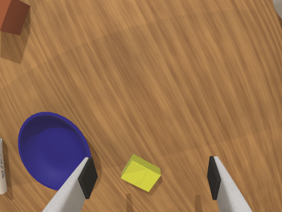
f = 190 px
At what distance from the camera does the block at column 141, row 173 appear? About 16.6 centimetres from the camera.
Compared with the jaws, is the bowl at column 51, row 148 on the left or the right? Left!
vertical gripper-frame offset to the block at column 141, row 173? 4.7 centimetres down.
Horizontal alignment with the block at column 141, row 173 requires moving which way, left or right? Easy: left.
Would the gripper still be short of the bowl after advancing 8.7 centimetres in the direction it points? No.
